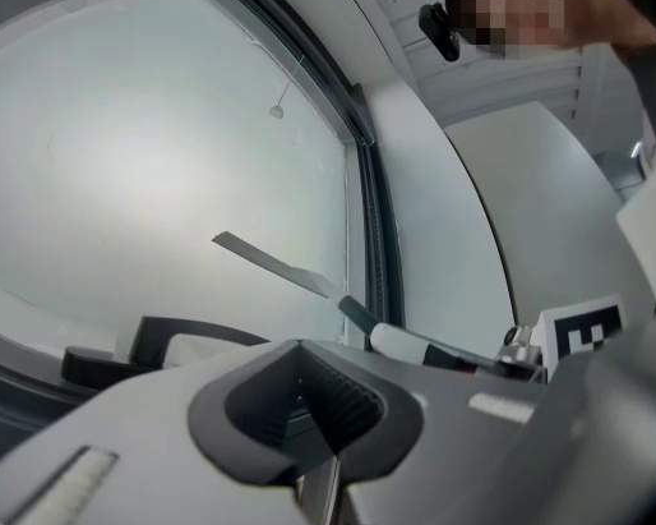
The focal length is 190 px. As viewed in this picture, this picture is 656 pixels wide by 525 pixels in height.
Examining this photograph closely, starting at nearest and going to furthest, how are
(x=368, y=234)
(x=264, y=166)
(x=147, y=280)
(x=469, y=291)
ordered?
(x=147, y=280), (x=264, y=166), (x=469, y=291), (x=368, y=234)

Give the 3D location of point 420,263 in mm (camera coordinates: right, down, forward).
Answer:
(238, 5, 481)

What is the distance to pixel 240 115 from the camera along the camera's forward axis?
0.25 m

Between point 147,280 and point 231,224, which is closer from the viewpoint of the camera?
point 147,280

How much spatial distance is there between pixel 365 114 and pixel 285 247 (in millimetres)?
863

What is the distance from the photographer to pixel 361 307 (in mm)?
200

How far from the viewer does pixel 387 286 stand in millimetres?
461

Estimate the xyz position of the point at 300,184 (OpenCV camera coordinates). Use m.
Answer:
(-0.054, -0.159, 0.372)

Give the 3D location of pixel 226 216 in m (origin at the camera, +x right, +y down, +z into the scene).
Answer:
(-0.125, -0.057, 0.213)

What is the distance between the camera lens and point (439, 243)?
1.532 feet

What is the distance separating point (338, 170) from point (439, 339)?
53.0 centimetres

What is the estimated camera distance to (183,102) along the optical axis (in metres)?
0.16

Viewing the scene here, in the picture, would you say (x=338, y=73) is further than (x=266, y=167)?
Yes

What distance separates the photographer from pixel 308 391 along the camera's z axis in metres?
0.10

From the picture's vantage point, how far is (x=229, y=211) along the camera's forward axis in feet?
0.71

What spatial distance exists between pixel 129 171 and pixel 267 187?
0.20m

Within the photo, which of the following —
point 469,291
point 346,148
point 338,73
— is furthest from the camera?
point 338,73

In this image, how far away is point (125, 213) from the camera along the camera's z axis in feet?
0.37

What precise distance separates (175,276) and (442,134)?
81.6 centimetres

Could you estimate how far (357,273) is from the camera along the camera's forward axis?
0.47m

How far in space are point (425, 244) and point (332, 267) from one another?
262 millimetres

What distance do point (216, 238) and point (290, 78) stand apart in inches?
22.08
